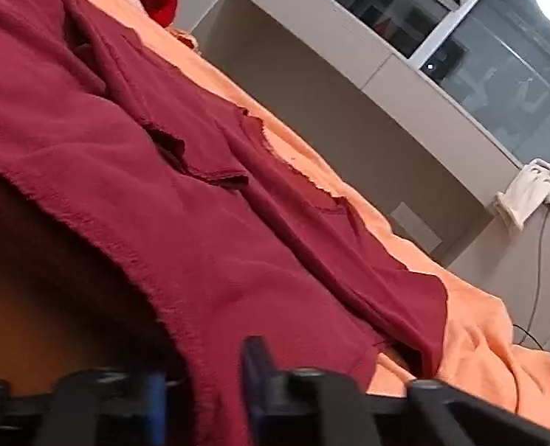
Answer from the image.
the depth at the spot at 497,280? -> 1.94 meters
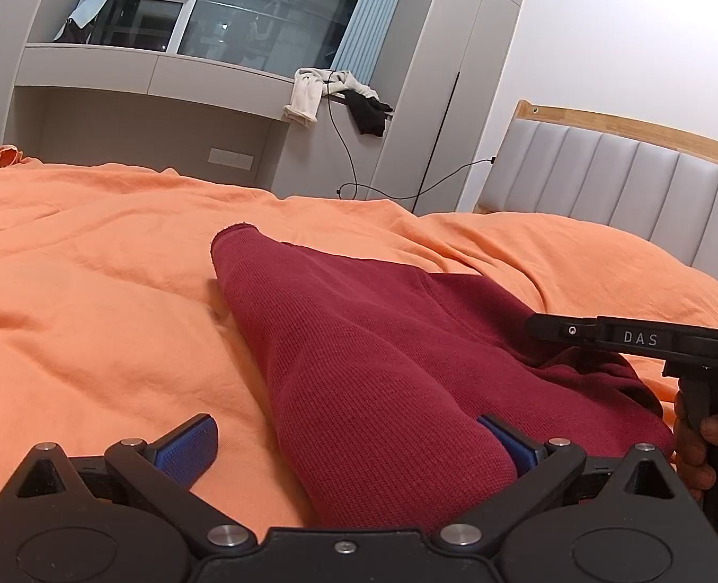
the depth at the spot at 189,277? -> 0.27 meters
